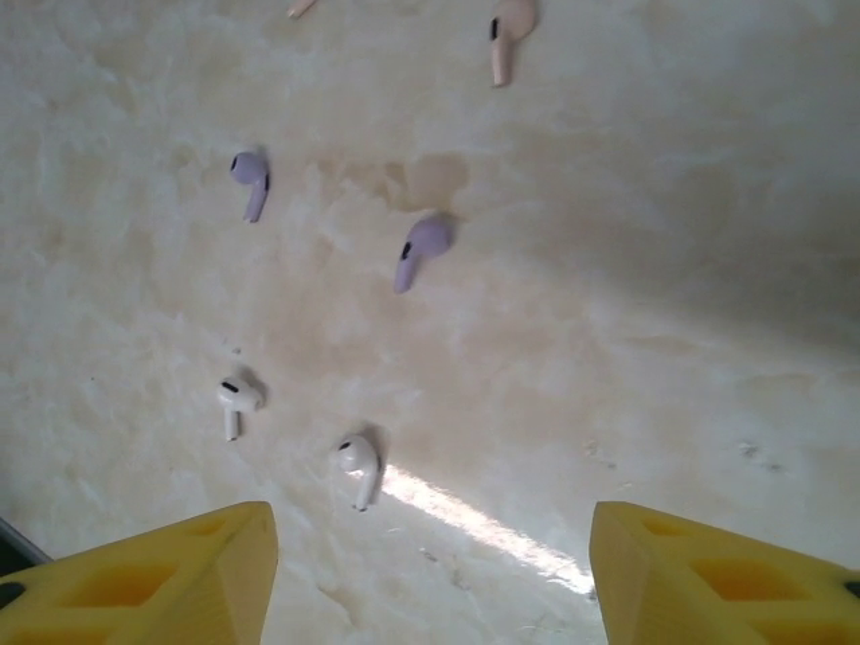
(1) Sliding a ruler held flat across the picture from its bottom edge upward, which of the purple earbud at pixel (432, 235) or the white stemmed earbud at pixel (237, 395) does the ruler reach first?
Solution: the white stemmed earbud
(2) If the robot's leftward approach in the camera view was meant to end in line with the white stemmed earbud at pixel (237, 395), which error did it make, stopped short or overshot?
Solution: stopped short
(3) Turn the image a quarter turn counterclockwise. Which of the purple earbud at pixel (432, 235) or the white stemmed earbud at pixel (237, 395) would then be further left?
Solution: the purple earbud
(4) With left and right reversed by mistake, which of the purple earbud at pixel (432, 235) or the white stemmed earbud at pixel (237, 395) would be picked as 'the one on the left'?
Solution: the purple earbud
